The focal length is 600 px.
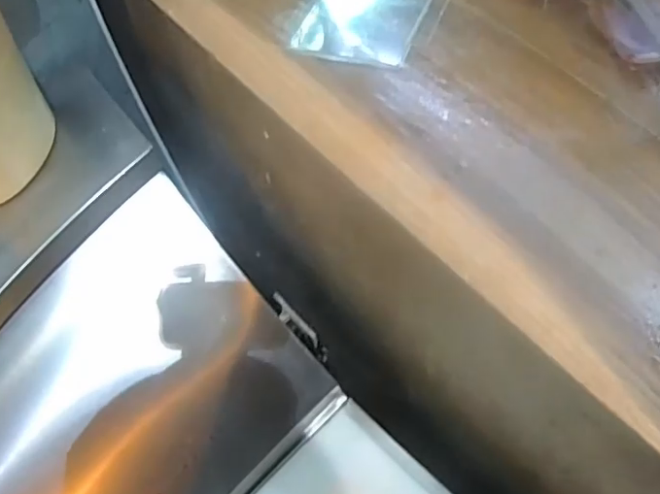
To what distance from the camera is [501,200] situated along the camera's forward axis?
0.406 metres

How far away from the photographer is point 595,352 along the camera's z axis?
1.129ft

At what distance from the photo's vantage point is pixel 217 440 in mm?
633

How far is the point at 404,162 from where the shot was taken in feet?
1.422

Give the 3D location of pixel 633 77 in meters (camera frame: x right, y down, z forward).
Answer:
(0.244, -0.150, 0.443)

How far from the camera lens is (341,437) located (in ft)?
2.180

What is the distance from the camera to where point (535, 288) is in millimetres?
372

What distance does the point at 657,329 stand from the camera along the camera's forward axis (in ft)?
1.124

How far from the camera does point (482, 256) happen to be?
0.388m

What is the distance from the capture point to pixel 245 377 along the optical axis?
2.047ft
